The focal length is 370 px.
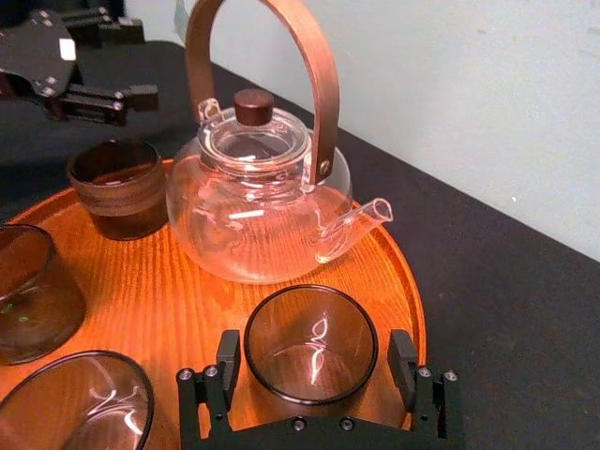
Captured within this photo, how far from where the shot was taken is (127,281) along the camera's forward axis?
279 mm

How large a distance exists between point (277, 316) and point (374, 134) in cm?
32.3

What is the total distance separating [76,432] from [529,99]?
1.307 ft

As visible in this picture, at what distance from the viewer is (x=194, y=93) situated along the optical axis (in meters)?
0.27

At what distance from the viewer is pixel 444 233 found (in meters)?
0.34

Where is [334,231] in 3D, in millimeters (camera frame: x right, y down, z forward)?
(21, 0, 247)

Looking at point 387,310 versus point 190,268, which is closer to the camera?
point 387,310

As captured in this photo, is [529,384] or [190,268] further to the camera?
[190,268]

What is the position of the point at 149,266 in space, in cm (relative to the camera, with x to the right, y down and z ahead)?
(-12.1, 2.8, 29.1)

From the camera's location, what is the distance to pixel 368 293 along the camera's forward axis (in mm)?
276

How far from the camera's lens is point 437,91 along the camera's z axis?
0.37 m

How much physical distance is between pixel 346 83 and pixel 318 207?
0.886 ft

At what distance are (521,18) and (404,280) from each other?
0.23 metres

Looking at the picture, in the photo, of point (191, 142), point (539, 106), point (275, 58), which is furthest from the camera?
point (275, 58)

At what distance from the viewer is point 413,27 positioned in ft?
1.18

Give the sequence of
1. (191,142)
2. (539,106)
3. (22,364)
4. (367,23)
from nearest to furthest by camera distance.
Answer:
(22,364) → (191,142) → (539,106) → (367,23)

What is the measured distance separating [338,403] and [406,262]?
143 mm

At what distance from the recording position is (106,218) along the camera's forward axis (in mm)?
291

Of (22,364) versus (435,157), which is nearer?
(22,364)

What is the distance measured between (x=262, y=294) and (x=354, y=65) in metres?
0.30

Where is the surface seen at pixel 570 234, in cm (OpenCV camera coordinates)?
(24.1, 0.4, 32.9)

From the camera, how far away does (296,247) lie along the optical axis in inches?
9.88

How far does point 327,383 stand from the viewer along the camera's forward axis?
223 millimetres
